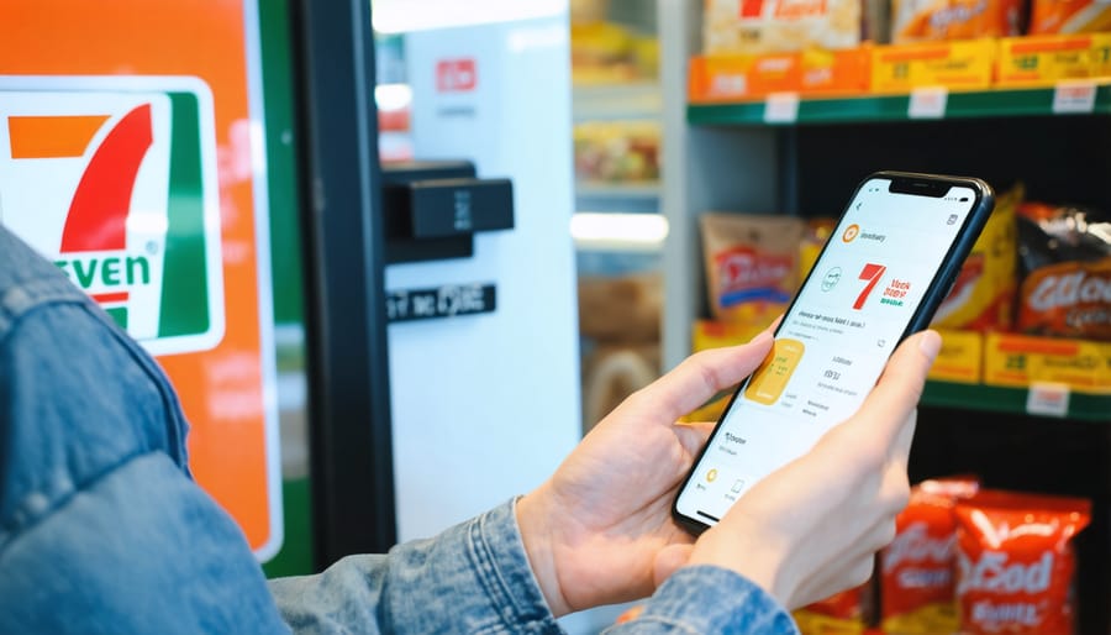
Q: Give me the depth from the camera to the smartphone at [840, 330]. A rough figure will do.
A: 62 centimeters
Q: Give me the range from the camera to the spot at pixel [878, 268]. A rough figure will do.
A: 62 centimeters
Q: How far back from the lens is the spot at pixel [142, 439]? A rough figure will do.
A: 45 centimeters
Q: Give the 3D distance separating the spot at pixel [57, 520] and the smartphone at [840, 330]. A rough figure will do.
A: 28 centimeters
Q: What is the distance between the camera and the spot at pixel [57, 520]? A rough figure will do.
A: 43 centimeters
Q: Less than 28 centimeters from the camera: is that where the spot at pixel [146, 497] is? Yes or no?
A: no
